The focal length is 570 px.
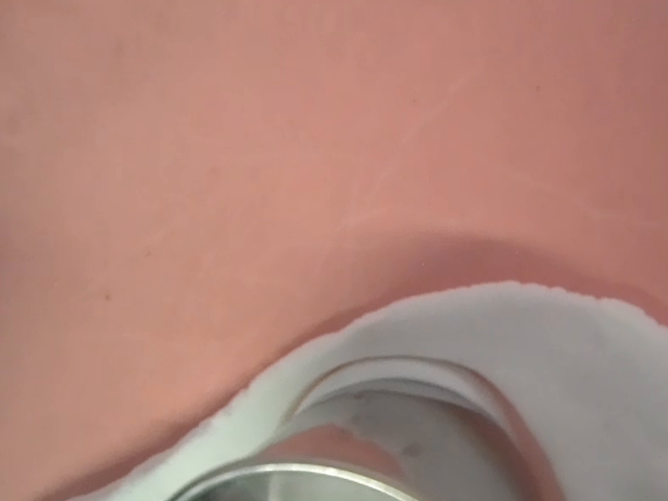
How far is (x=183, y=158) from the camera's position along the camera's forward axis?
143 mm

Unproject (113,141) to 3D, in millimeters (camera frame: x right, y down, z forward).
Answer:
(-47, -22, 153)

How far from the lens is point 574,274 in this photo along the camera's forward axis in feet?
0.336

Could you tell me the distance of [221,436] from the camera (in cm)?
14.0

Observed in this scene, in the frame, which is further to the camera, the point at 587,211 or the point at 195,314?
the point at 195,314

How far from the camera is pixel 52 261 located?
0.166 m

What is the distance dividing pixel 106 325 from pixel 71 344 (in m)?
0.013

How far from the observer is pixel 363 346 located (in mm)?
119

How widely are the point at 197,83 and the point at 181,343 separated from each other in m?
0.055

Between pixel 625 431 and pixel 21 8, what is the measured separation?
0.531 ft

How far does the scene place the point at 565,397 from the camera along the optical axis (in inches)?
4.00

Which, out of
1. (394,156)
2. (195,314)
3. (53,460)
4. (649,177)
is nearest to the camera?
(649,177)

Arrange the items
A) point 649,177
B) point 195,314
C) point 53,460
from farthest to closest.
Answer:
point 53,460 → point 195,314 → point 649,177

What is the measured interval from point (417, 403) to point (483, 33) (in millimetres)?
67

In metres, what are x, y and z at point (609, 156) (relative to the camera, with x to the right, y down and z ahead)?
(0.050, -0.017, 0.098)

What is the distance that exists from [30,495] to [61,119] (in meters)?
0.095

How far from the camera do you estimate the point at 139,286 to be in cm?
15.3

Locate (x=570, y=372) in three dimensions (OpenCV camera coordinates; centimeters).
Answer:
(4.5, 2.2, 10.1)

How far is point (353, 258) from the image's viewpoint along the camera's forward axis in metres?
0.124

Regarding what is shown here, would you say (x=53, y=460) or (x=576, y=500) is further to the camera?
(x=53, y=460)

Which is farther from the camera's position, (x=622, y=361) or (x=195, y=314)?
(x=195, y=314)

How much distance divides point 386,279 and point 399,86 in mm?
36

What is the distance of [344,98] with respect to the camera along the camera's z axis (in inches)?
4.82
